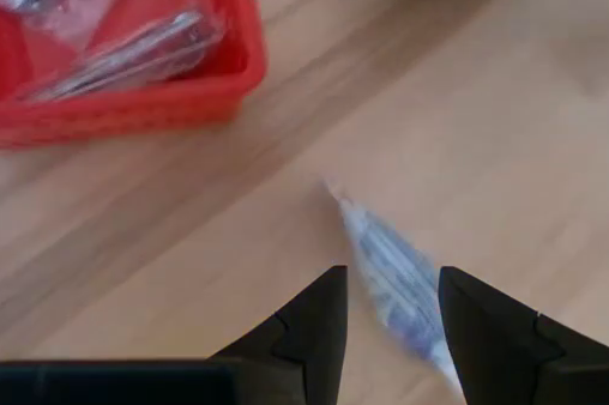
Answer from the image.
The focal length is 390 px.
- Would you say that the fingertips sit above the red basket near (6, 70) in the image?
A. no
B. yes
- A
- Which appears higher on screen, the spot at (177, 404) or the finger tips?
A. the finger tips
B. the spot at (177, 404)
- A
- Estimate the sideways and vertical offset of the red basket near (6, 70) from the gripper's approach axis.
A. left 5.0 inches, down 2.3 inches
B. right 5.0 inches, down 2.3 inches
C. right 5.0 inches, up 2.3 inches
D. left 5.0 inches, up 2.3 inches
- D
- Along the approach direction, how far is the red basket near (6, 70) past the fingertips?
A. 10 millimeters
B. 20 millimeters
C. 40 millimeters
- C
